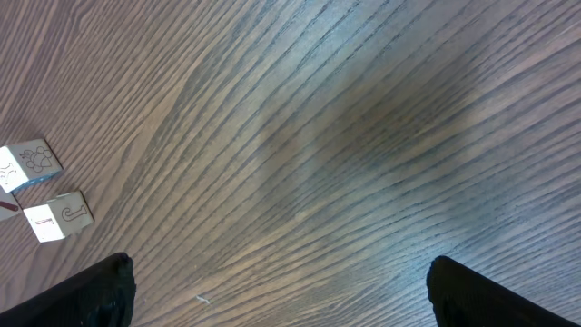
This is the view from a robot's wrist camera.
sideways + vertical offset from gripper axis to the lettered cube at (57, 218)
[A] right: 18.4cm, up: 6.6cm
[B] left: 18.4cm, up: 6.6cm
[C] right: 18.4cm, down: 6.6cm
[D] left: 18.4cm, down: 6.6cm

D

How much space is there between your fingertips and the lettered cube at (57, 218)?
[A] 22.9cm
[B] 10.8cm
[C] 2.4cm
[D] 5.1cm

A

